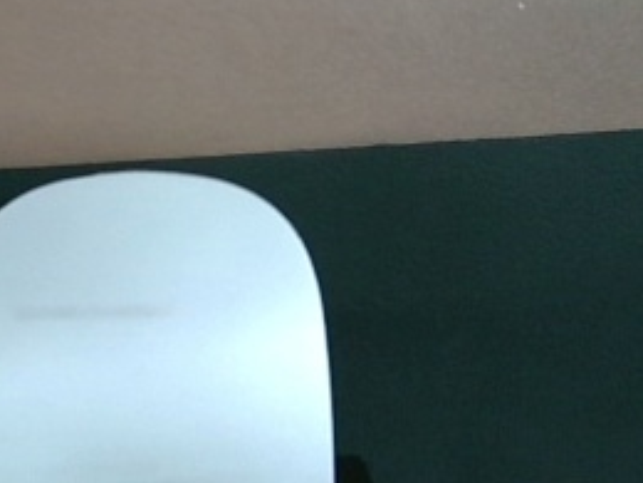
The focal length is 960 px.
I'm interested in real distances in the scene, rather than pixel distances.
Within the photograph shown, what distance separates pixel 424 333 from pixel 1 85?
0.386 feet

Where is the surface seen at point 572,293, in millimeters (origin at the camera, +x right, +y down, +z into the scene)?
(61, 12, 249)

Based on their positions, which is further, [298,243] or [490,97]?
[490,97]

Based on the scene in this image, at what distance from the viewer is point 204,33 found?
21.7 cm

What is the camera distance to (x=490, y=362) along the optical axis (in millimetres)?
248

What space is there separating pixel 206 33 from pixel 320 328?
97 millimetres

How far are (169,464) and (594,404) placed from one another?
145 millimetres

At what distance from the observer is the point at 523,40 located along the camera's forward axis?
9.19 inches

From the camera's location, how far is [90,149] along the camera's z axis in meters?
0.217

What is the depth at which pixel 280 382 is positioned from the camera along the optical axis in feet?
0.478

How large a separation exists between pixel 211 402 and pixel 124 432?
0.013 meters

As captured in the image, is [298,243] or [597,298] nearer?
[298,243]

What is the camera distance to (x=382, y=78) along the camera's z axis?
22.8cm

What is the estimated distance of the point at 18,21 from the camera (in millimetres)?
208

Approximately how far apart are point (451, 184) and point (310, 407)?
0.342 feet

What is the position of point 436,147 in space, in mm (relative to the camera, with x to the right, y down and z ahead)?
(27, -23, 234)

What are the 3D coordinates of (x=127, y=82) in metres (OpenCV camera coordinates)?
(-0.045, -0.037, 0.216)

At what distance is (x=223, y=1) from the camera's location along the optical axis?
0.711 ft

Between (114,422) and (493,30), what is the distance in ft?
0.452

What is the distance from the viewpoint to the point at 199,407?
5.67 inches
